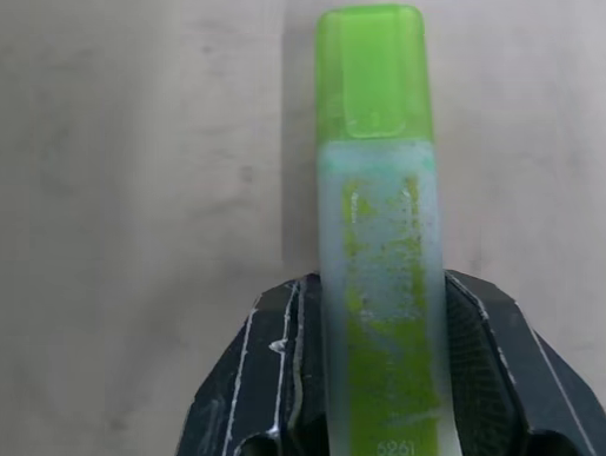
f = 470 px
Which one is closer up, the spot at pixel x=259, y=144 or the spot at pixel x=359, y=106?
the spot at pixel x=359, y=106
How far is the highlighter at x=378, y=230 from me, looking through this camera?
3.4 inches
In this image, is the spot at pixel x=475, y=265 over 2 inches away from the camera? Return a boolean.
true
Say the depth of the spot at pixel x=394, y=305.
3.3 inches
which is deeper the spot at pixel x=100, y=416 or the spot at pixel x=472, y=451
the spot at pixel x=100, y=416
